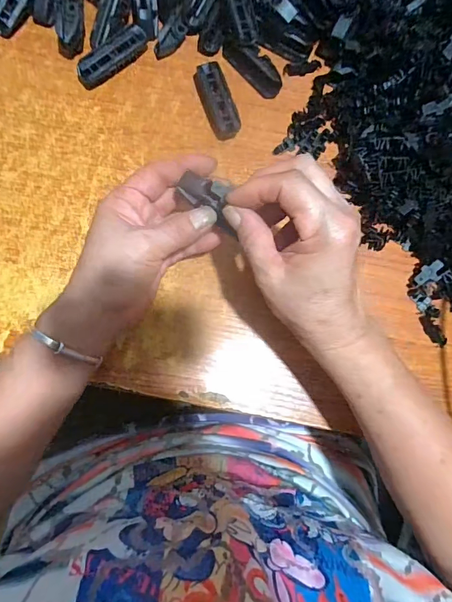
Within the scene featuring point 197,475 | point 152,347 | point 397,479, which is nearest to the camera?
point 397,479

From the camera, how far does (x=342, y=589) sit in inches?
8.45

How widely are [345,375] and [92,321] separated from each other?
0.18 metres

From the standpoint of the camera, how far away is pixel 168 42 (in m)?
0.38

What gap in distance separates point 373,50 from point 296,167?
185 millimetres

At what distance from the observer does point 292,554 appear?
0.776 ft

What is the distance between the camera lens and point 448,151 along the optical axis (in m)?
0.33

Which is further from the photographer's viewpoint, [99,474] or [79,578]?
[99,474]

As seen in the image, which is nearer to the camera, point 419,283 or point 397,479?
point 397,479

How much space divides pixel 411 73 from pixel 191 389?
0.33 m

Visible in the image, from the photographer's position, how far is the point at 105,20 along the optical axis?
37.5cm

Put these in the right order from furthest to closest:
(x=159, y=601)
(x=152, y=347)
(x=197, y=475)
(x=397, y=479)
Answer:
(x=152, y=347) > (x=197, y=475) > (x=397, y=479) > (x=159, y=601)

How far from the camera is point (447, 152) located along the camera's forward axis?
0.34m

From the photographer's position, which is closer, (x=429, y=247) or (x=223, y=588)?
(x=223, y=588)

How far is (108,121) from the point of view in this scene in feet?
1.25

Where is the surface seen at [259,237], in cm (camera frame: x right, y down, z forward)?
(2.2, -4.2, 26.7)

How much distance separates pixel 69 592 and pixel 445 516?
0.23m

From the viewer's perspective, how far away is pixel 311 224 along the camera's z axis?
0.24m

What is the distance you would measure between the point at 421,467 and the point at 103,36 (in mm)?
448

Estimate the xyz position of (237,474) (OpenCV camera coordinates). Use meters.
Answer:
(0.009, 0.151, 0.344)

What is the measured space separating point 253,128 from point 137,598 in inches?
14.88

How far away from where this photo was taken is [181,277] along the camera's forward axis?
14.42 inches

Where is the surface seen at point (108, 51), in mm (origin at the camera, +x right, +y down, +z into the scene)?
(-109, -231, 370)
